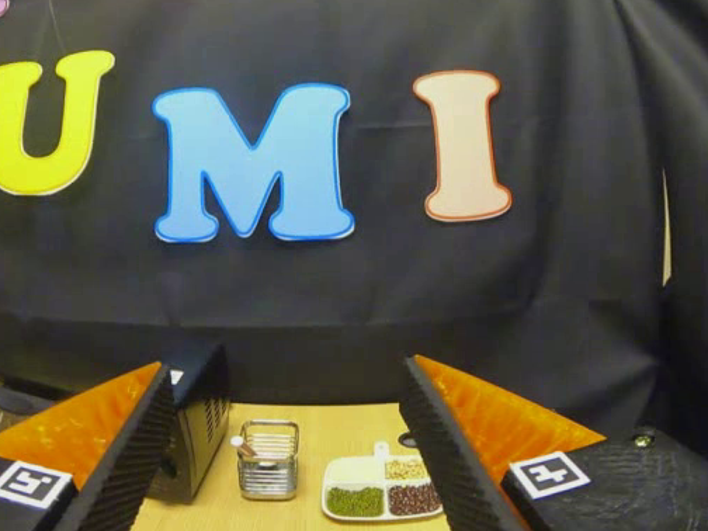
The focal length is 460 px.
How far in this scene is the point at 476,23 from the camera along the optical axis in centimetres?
72.0

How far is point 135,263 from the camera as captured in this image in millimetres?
721

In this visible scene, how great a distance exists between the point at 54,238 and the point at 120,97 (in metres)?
0.321

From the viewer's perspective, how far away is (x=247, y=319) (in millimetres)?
750

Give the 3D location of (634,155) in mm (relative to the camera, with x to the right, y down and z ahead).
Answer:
(534, -196, 707)

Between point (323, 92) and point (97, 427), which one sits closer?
point (97, 427)

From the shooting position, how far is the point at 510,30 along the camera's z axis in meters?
0.726

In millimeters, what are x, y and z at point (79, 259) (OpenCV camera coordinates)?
(-485, 6, 705)

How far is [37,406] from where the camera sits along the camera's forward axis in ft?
1.350

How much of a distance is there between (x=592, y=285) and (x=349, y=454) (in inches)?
20.59

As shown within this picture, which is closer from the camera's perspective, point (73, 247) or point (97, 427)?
point (97, 427)

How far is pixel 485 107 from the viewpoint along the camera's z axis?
0.738 meters

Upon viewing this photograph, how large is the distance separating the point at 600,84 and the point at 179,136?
0.793m

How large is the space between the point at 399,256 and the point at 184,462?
48.8cm

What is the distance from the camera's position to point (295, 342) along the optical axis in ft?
2.502

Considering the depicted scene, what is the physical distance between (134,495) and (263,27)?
32.01 inches

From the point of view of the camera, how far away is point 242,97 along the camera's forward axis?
698 mm

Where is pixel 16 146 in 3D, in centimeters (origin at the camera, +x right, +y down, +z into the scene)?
(-63.1, -22.7, 64.8)

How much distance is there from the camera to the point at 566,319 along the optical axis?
77.5 cm

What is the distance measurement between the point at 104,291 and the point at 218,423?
0.342 metres

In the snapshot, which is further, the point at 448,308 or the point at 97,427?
the point at 448,308
